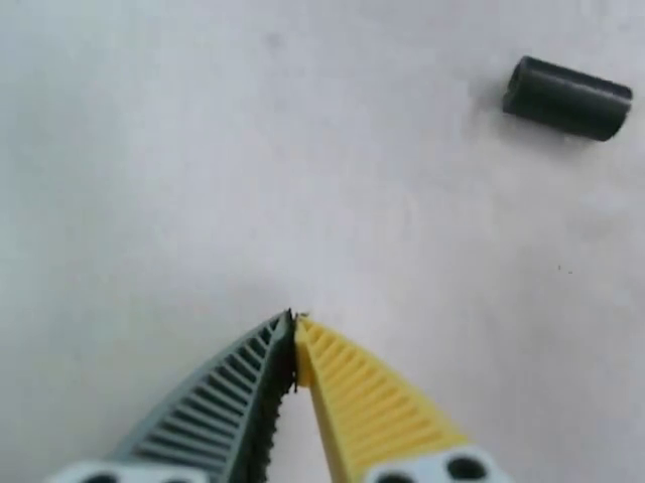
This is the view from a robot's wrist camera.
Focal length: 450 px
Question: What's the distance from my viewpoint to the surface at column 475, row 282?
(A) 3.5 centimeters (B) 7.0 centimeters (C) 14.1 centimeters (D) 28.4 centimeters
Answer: C

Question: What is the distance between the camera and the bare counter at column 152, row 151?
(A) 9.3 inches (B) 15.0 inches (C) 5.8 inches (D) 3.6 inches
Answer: C

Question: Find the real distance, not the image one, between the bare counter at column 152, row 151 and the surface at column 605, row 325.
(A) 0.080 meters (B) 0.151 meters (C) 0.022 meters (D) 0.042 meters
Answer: B

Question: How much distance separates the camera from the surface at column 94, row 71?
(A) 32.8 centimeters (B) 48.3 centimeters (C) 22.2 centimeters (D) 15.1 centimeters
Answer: D

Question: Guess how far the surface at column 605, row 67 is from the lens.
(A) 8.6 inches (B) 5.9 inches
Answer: B

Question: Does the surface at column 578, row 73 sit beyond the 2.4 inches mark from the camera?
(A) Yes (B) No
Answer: A

